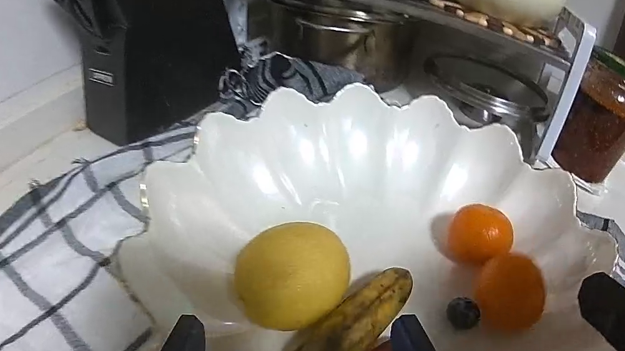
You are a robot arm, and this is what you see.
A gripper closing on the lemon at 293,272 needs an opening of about fifty-eight millimetres.
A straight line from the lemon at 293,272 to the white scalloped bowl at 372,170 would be one hundred forty-five millimetres long.
